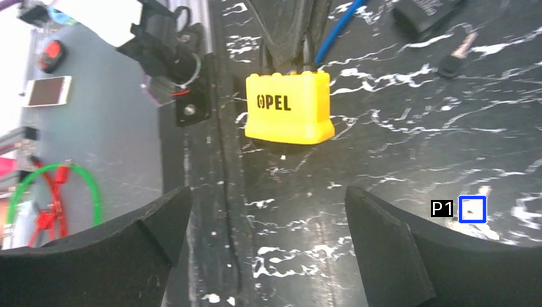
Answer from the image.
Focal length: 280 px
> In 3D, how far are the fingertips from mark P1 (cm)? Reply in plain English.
The gap is 27.3 centimeters.
